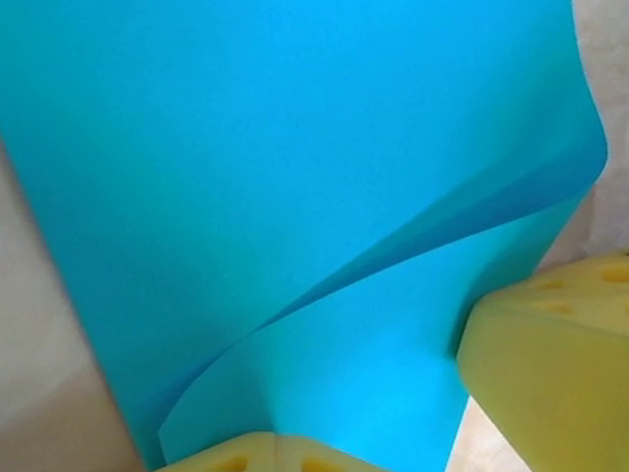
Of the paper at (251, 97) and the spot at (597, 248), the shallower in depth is the paper at (251, 97).
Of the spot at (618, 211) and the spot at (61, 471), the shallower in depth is the spot at (61, 471).
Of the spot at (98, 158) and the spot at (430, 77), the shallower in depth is the spot at (98, 158).
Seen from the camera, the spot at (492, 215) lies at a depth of 4in.
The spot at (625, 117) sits 5in from the camera.
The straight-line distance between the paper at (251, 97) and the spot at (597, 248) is 4in.
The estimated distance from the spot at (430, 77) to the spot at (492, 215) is 1in.
